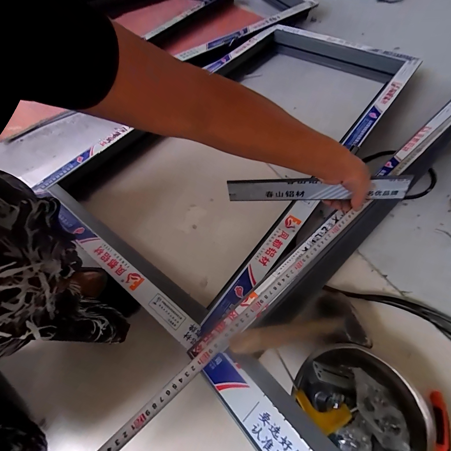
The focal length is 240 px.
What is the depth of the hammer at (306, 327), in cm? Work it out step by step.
Edges: (229, 348), (371, 340)
Actual size across the view ≈ 22.3 cm
Apparent size = √((371 − 229)² + (348 − 340)²) = 142 px
Distance = focal length × actual size / apparent size = 240 × 22.3 / 142 = 37.7 cm
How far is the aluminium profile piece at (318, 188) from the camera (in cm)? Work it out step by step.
Edges: (227, 190), (410, 186)
Actual size across the view ≈ 33.7 cm
Apparent size = √((410 − 227)² + (190 − 186)²) = 183 px
Distance = focal length × actual size / apparent size = 240 × 33.7 / 183 = 44.2 cm
